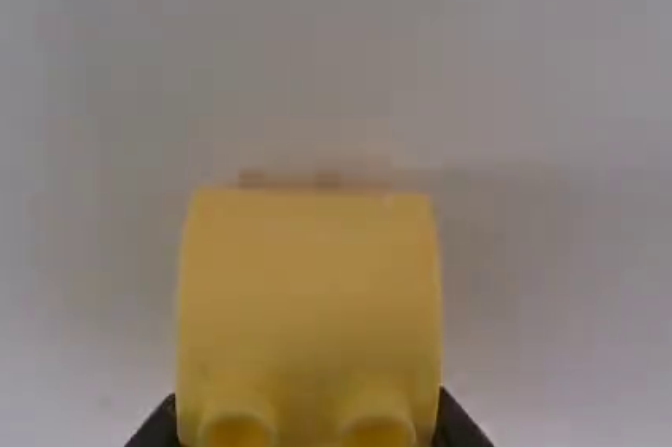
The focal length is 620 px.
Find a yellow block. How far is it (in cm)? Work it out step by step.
Pixel: (309, 303)
Edge pixels: (177, 381), (440, 381)
Size in pixels = 440 − 177 = 263 px
True size ≈ 3.2 cm
Depth = focal length × true size / size in pixels = 620 × 3.2 / 263 = 7.5 cm
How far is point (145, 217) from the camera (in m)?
0.10
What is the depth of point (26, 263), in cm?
10.2
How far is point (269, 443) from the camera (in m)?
0.07
